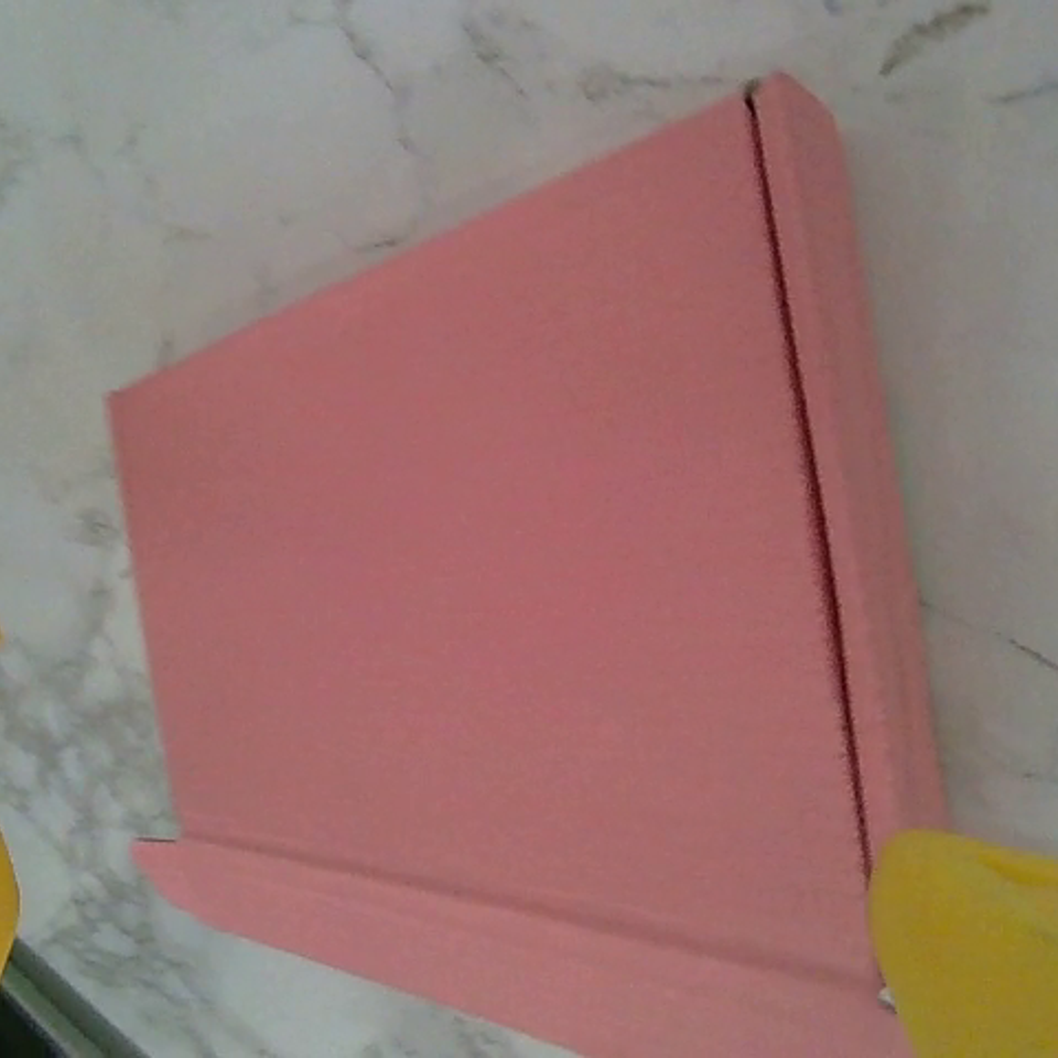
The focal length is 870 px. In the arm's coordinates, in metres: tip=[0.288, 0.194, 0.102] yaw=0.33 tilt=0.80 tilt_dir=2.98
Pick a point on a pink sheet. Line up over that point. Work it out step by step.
Pink sheet: pixel (527, 594)
Where the gripper would land: (703, 737)
Gap right in the image ≈ -0.034 m
Gap up in the image ≈ 0.020 m
Image right, in the arm's axes = (cos(yaw), sin(yaw)) = (cos(0.33), sin(0.33)) = (0.946, 0.324)
Image up, in the arm's axes = (-sin(yaw), cos(yaw)) = (-0.324, 0.946)
Move = gap right × image right + gap up × image up = -0.034 × (0.946, 0.324) + 0.020 × (-0.324, 0.946) = (-0.039, 0.008) m
Target = tip + move = (0.288, 0.194) + (-0.039, 0.008) = (0.249, 0.202) m
Length of the move = √((-0.039)² + 0.008²) = 0.040 m
Lined up before moving (within 0.02 m)? 0.040 ≥ 0.02, so no
